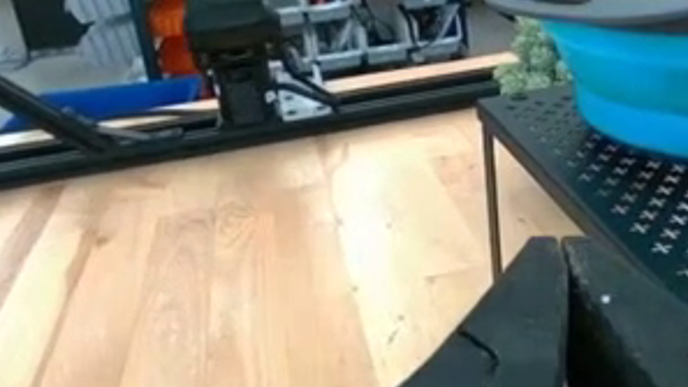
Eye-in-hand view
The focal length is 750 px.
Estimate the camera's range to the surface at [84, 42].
2914 millimeters from the camera.

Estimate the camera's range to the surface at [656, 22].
229 millimeters from the camera.

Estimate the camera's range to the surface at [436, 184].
638 millimeters from the camera.

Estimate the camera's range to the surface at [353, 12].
2373 millimeters from the camera.

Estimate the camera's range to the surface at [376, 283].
515 millimeters from the camera.

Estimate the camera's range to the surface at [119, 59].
2903 millimeters from the camera.

